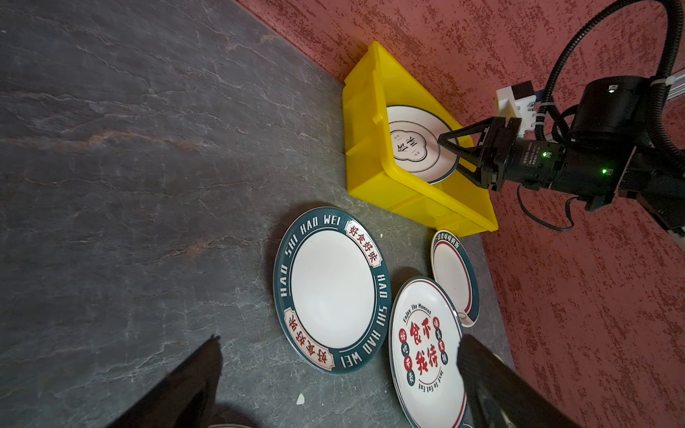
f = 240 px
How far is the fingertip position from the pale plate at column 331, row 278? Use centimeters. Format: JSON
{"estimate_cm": 20.9}
